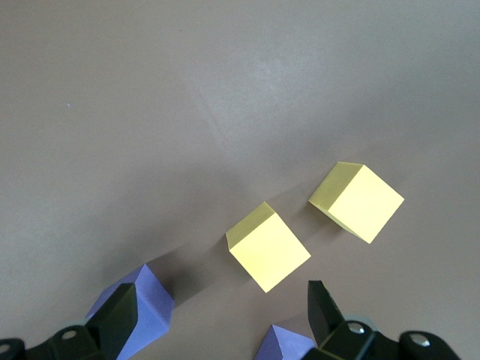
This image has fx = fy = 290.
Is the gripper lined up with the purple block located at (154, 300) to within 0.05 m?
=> No.
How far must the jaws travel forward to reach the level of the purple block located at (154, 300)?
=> 13.3 cm.
